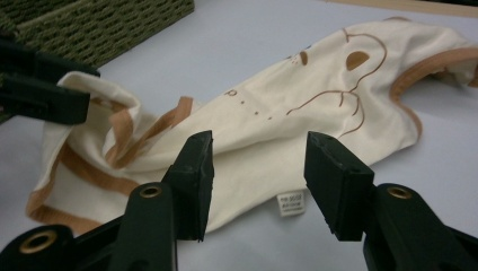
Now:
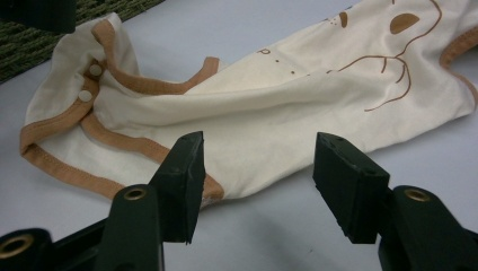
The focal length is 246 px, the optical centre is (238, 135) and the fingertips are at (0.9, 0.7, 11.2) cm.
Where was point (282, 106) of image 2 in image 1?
[247, 146]
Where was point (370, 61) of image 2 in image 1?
[329, 96]
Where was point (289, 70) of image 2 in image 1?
[253, 111]
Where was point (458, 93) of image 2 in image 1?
[401, 126]
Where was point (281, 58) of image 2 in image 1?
[246, 98]
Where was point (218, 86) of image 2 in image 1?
[189, 130]
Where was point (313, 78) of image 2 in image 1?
[276, 118]
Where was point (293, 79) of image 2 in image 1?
[257, 120]
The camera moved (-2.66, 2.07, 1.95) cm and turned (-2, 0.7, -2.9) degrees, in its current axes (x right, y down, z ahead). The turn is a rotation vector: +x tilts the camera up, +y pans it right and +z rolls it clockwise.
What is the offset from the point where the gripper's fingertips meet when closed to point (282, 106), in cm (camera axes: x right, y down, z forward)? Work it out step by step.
In image 1: (247, 146)
Lens distortion: small
Corrected for the turn = (247, 146) rotated by (2, -0.7, 2.9) degrees = (244, 138)
Parallax in x = 244 - 282 = -38 px
Pixels from centre = 244 - 238 = 6 px
Depth = (focal length · move right - pixels from centre · move ahead) / parallax = (246 · (-2.66) - 6 · 1.95) / (-38) = (-654.36 - 11.7) / (-38) = -666.06 / (-38) = 17.5 cm
Right of the camera = (x - centre x) · depth / focal length = (282 - 238) · 17.5 / 246 = 3.1 cm
Down from the camera = (y - centre y) · depth / focal length = (106 - 135) · 17.5 / 246 = -2.1 cm
From the fingertips = (right, down, depth) - fingertips = (3.1, -2.1, 17.5) - (0.9, 0.7, 11.2) = (2.2, -2.8, 6.3) cm
Would the fingertips close on that exact spot? no
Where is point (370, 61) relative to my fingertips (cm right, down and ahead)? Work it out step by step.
In image 1: (329, 96)
Lens distortion: small
Corrected for the turn = (329, 96) rotated by (2, -0.7, 2.9) degrees = (328, 92)
Parallax in x = 328 - 370 = -42 px
Pixels from centre = 328 - 238 = 90 px
Depth = (focal length · move right - pixels from centre · move ahead) / parallax = (246 · (-2.66) - 90 · 1.95) / (-42) = (-654.36 - 175.5) / (-42) = -829.86 / (-42) = 19.8 cm
Right of the camera = (x - centre x) · depth / focal length = (370 - 238) · 19.8 / 246 = 10.6 cm
Down from the camera = (y - centre y) · depth / focal length = (61 - 135) · 19.8 / 246 = -6.0 cm
From the fingertips = (right, down, depth) - fingertips = (10.6, -6.0, 19.8) - (0.9, 0.7, 11.2) = (9.7, -6.7, 8.6) cm
Would the fingertips close on that exact spot? no
